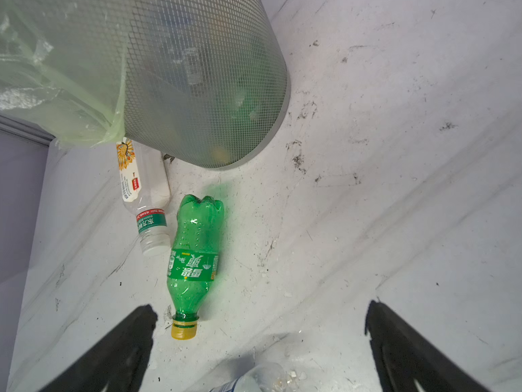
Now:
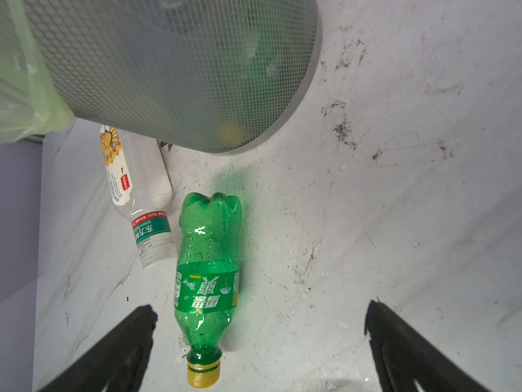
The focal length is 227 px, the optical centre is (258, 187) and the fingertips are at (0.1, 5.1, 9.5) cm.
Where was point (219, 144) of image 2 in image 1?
[212, 161]
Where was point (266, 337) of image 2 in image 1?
[234, 307]
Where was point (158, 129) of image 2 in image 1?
[171, 148]
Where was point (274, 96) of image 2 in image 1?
[254, 132]
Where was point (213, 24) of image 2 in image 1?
[214, 84]
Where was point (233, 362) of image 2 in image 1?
[207, 328]
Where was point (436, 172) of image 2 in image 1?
[350, 192]
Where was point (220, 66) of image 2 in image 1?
[217, 109]
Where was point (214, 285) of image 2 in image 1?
[199, 261]
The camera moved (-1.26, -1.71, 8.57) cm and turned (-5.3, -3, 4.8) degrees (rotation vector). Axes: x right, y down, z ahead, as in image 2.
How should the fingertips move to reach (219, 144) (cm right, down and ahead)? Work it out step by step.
In image 1: (212, 161)
Lens distortion: small
Without the rotation = (212, 161) rotated by (5.3, 3, -4.8) degrees = (221, 143)
Parallax in x = 221 - 219 = 2 px, too small to triangulate
Depth ≈ 23.0 cm
Right of the camera ≈ -4.0 cm
Down from the camera ≈ -4.1 cm
Offset = (right, down, depth) - fingertips = (-4.0, -4.1, 23.0) - (0.1, 5.1, 9.5) = (-4.1, -9.2, 13.5) cm
Between the fingers? no
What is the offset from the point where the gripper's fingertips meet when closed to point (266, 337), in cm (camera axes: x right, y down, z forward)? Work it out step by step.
In image 1: (234, 307)
Lens distortion: small
Without the rotation = (234, 307) rotated by (5.3, 3, -4.8) degrees = (256, 282)
Parallax in y = 282 - 337 = -55 px
Pixels from centre = 282 - 187 = 95 px
Depth = (focal length · move down - pixels from centre · move ahead) / parallax = (227 · (-1.71) - 95 · 8.57) / (-55) = (-388.17 - 814.15) / (-55) = -1202.32 / (-55) = 21.9 cm
Right of the camera ≈ 0.8 cm
Down from the camera ≈ 13.5 cm
Offset = (right, down, depth) - fingertips = (0.8, 13.5, 21.9) - (0.1, 5.1, 9.5) = (0.7, 8.4, 12.4) cm
Between the fingers? no
